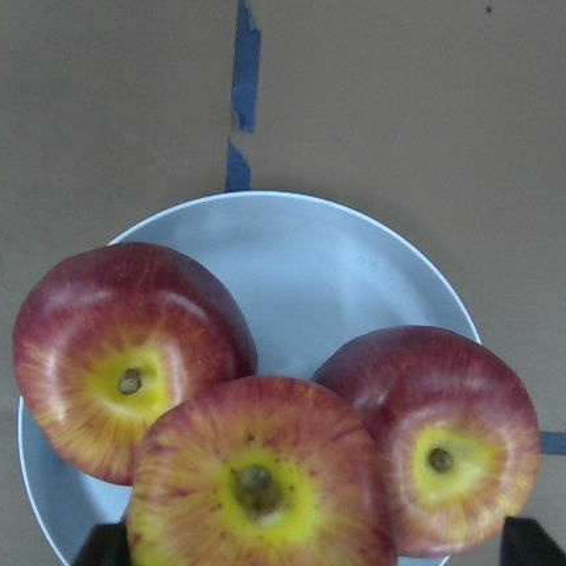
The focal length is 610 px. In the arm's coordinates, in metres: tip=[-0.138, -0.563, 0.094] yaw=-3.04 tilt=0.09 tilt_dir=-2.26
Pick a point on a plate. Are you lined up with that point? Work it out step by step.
Plate: pixel (317, 273)
Going straight down, the gripper lands at: (311, 536)
Gap right in the image ≈ 0.015 m
Gap up in the image ≈ 0.071 m
Image right, in the arm's axes = (cos(yaw), sin(yaw)) = (cos(-3.04), sin(-3.04)) = (-0.995, -0.101)
Image up, in the arm's axes = (-sin(yaw), cos(yaw)) = (0.101, -0.995)
Move = gap right × image right + gap up × image up = 0.015 × (-0.995, -0.101) + 0.071 × (0.101, -0.995) = (-0.008, -0.072) m
New position = tip + move = (-0.138, -0.563) + (-0.008, -0.072) = (-0.146, -0.635) m
Distance to move = √((-0.008)² + (-0.072)²) = 0.072 m
Lined up (within 0.02 m)? 0.072 ≥ 0.02, so no
